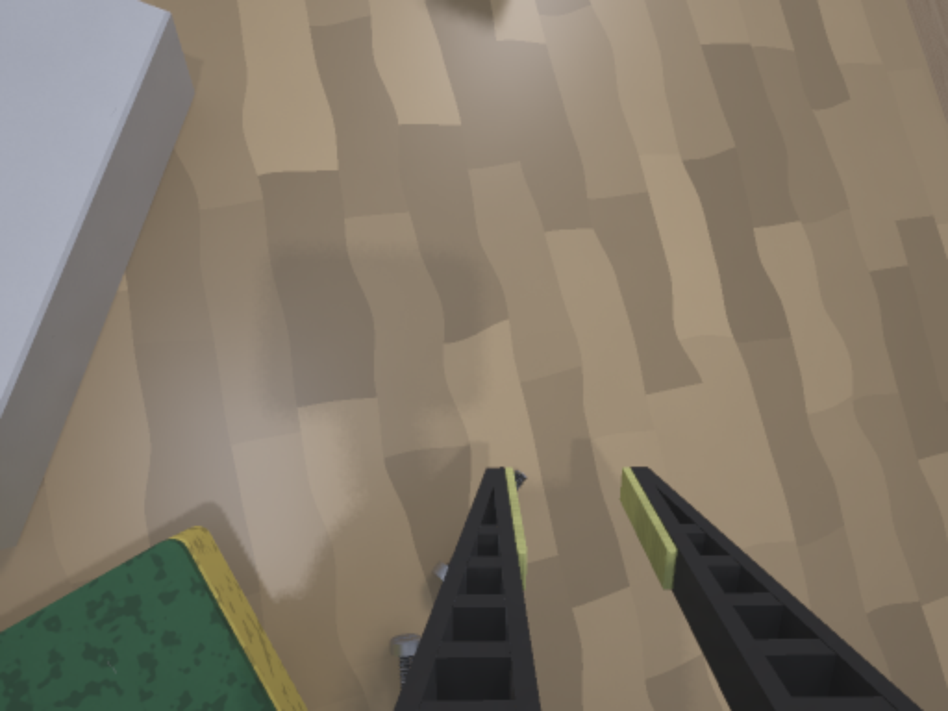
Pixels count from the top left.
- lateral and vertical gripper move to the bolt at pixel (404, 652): 0.035 metres left, 0.046 metres down
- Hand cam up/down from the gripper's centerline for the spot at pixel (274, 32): up
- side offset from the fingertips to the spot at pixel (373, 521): 0.043 metres left
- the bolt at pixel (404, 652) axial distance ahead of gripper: 0.005 metres
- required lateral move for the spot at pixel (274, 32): left
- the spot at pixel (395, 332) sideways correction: 0.039 metres left
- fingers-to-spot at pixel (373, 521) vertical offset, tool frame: 0.022 metres down
